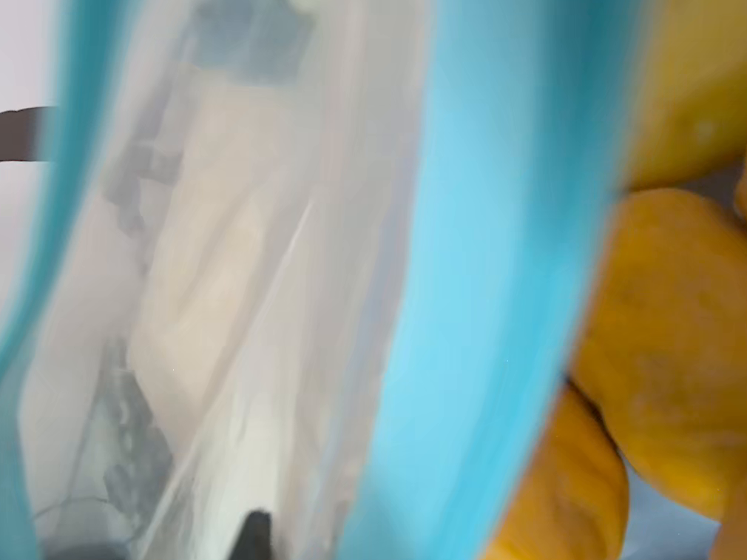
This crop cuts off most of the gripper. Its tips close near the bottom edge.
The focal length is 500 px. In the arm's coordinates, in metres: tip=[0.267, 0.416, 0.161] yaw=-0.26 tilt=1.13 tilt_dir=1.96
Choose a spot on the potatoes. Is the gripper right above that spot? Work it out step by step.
Potatoes: at (716, 347)
Spot straight below the gripper: (504, 510)
Offset right in the image ≈ 0.049 m
Offset up in the image ≈ 0.037 m
Image right, in the arm's axes = (cos(yaw), sin(yaw)) = (cos(-0.26), sin(-0.26)) = (0.966, -0.257)
Image up, in the arm's axes = (-sin(yaw), cos(yaw)) = (0.257, 0.966)
Move = offset right × image right + offset up × image up = 0.049 × (0.966, -0.257) + 0.037 × (0.257, 0.966) = (0.057, 0.023) m
Goal = tip + move = (0.267, 0.416) + (0.057, 0.023) = (0.324, 0.439) m
Length of the move = √(0.057² + 0.023²) = 0.061 m
Lined up (within 0.02 m)? 0.061 ≥ 0.02, so no
